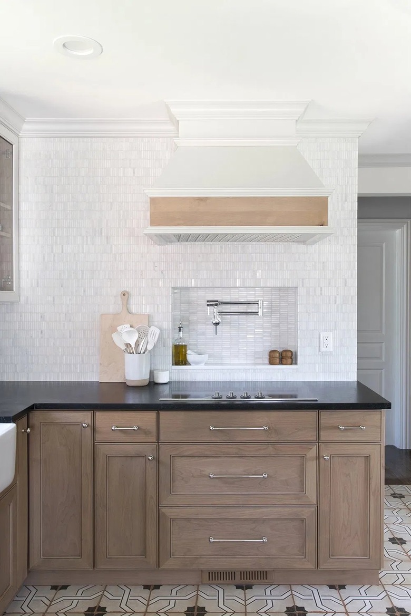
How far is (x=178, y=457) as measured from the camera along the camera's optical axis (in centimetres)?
241

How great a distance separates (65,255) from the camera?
119 inches

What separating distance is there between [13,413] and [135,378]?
78cm

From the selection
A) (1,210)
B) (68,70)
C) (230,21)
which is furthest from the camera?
(1,210)

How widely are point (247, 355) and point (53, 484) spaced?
1361 millimetres

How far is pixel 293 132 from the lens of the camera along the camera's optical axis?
2750 mm

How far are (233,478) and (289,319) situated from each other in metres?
1.12

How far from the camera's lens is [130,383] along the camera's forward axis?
112 inches

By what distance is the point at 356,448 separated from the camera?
94.8 inches

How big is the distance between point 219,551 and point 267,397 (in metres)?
0.78

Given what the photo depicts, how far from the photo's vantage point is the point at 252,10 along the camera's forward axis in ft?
5.81

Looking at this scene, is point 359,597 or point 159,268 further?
point 159,268

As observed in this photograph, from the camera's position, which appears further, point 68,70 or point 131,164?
point 131,164

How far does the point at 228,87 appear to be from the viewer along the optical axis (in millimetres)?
2438

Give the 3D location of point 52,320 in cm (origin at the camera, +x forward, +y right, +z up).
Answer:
(302, -93, -8)

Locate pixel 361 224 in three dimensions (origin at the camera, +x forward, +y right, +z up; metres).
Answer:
(4.50, 1.42, 0.76)

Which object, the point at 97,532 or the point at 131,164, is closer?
the point at 97,532

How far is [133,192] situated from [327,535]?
7.10 ft

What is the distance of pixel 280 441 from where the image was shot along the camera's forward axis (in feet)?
7.91

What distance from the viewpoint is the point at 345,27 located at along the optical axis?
1.88 meters

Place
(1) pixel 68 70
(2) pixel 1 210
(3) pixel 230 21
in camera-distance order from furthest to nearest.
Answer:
(2) pixel 1 210 → (1) pixel 68 70 → (3) pixel 230 21

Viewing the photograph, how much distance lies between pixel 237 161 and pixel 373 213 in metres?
2.29

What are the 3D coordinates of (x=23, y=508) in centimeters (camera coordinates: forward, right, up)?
(233, -86, -94)
